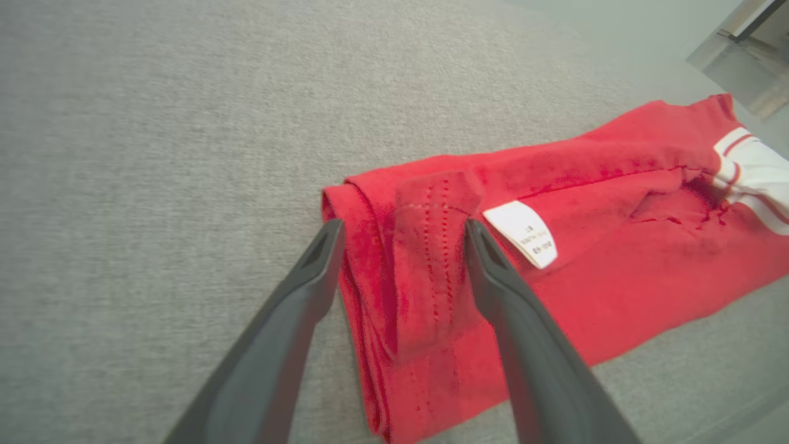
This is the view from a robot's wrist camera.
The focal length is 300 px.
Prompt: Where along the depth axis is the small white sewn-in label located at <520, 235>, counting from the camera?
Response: 126 millimeters

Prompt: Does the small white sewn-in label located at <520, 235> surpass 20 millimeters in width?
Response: Yes

